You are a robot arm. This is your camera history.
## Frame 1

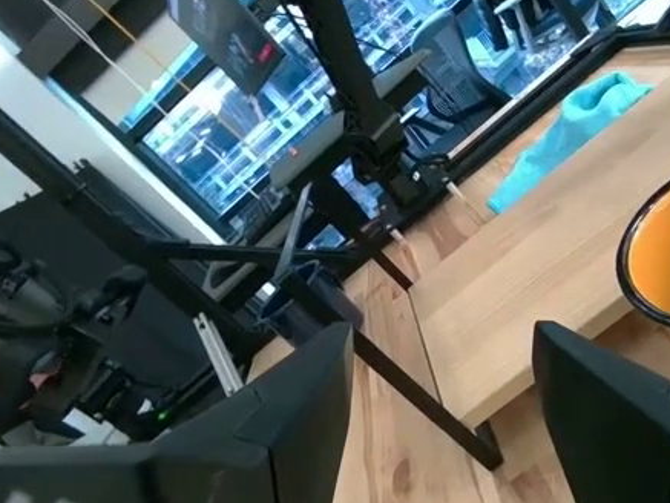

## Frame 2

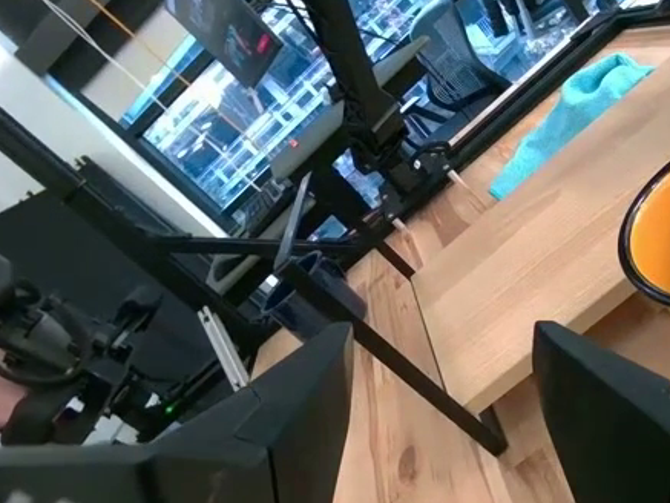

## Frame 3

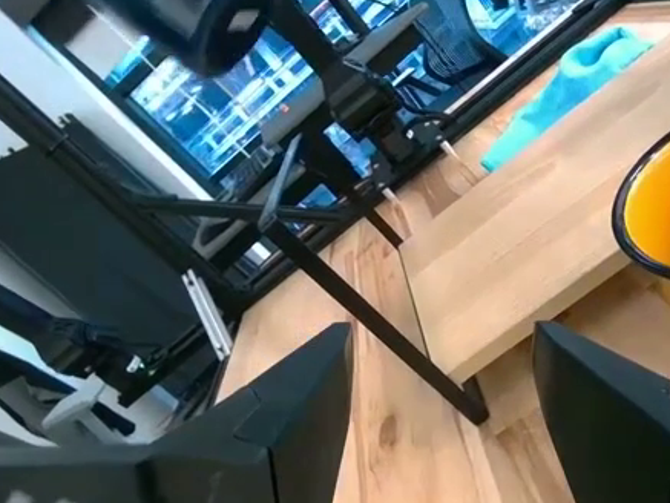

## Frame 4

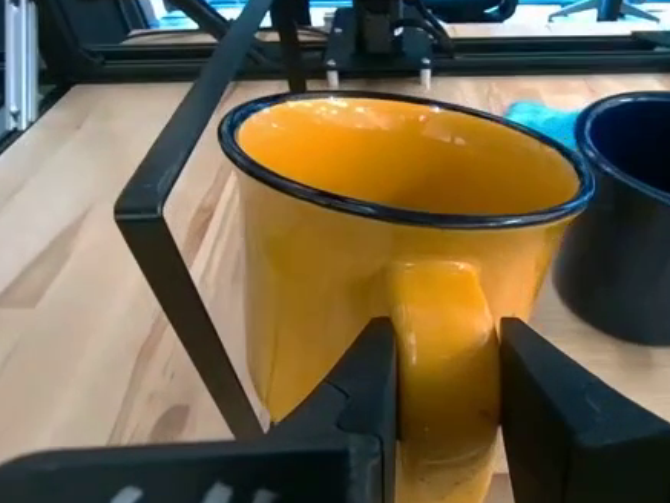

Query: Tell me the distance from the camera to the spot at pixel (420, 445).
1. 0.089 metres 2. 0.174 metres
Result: 1.
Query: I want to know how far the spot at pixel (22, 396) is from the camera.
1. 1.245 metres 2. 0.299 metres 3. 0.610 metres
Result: 2.
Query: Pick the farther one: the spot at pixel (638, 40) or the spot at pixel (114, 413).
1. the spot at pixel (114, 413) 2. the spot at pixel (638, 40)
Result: 2.
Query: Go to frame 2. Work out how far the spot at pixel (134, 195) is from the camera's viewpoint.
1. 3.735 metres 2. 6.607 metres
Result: 1.
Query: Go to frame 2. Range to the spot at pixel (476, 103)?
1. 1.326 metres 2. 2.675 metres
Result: 2.
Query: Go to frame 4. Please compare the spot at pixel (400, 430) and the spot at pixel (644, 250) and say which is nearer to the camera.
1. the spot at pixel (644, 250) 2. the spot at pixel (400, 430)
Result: 2.
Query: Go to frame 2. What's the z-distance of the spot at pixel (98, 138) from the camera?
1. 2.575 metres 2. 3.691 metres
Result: 2.
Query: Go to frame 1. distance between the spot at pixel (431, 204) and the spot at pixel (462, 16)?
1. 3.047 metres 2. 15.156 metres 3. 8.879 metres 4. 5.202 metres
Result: 1.
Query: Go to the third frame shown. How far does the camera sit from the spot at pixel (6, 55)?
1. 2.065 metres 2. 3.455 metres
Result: 2.
